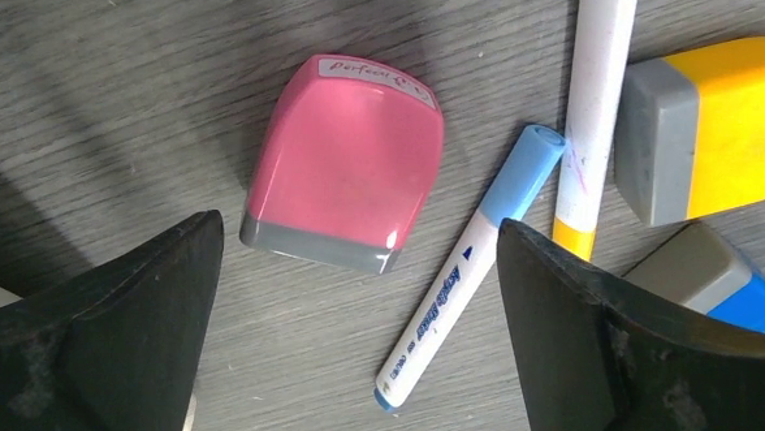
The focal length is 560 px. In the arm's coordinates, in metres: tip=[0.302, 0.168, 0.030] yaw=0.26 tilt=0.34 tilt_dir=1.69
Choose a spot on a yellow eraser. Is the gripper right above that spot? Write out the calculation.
Yellow eraser: pixel (737, 120)
Spot straight below the gripper: (356, 231)
Gap right in the image ~ 0.093 m
Gap up in the image ~ 0.031 m
Image right, in the arm's axes = (cos(yaw), sin(yaw)) = (cos(0.26), sin(0.26)) = (0.966, 0.257)
Image up, in the arm's axes = (-sin(yaw), cos(yaw)) = (-0.257, 0.966)
Move = gap right * image right + gap up * image up = 0.093 * (0.966, 0.257) + 0.031 * (-0.257, 0.966) = (0.082, 0.054) m
New position = tip + move = (0.302, 0.168) + (0.082, 0.054) = (0.384, 0.222) m
Distance to move = sqrt(0.082**2 + 0.054**2) = 0.098 m
Lined up (within 0.02 m)? 0.098 >= 0.02, so no
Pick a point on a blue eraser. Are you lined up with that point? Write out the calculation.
Blue eraser: pixel (717, 276)
Spot straight below the gripper: (356, 231)
Gap right in the image ~ 0.110 m
Gap up in the image ~ -0.024 m
Image right, in the arm's axes = (cos(yaw), sin(yaw)) = (cos(0.26), sin(0.26)) = (0.966, 0.257)
Image up, in the arm's axes = (-sin(yaw), cos(yaw)) = (-0.257, 0.966)
Move = gap right * image right + gap up * image up = 0.110 * (0.966, 0.257) + (-0.024) * (-0.257, 0.966) = (0.112, 0.005) m
New position = tip + move = (0.302, 0.168) + (0.112, 0.005) = (0.414, 0.173) m
Distance to move = sqrt(0.112**2 + 0.005**2) = 0.112 m
Lined up (within 0.02 m)? 0.112 >= 0.02, so no
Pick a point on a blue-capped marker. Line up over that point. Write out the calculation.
Blue-capped marker: pixel (470, 270)
Spot straight below the gripper: (356, 231)
Gap right in the image ~ 0.036 m
Gap up in the image ~ -0.025 m
Image right, in the arm's axes = (cos(yaw), sin(yaw)) = (cos(0.26), sin(0.26)) = (0.966, 0.257)
Image up, in the arm's axes = (-sin(yaw), cos(yaw)) = (-0.257, 0.966)
Move = gap right * image right + gap up * image up = 0.036 * (0.966, 0.257) + (-0.025) * (-0.257, 0.966) = (0.041, -0.015) m
New position = tip + move = (0.302, 0.168) + (0.041, -0.015) = (0.343, 0.153) m
Distance to move = sqrt(0.041**2 + (-0.015)**2) = 0.044 m
Lined up to begin with (within 0.02 m)? 0.044 >= 0.02, so no
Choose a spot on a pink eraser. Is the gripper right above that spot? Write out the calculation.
Pink eraser: pixel (348, 166)
Spot straight below the gripper: (356, 231)
Gap right in the image ~ -0.002 m
Gap up in the image ~ 0.021 m
Image right, in the arm's axes = (cos(yaw), sin(yaw)) = (cos(0.26), sin(0.26)) = (0.966, 0.257)
Image up, in the arm's axes = (-sin(yaw), cos(yaw)) = (-0.257, 0.966)
Move = gap right * image right + gap up * image up = -0.002 * (0.966, 0.257) + 0.021 * (-0.257, 0.966) = (-0.007, 0.020) m
New position = tip + move = (0.302, 0.168) + (-0.007, 0.020) = (0.295, 0.188) m
Distance to move = sqrt((-0.007)**2 + 0.020**2) = 0.021 m
Lined up (within 0.02 m)? 0.021 >= 0.02, so no
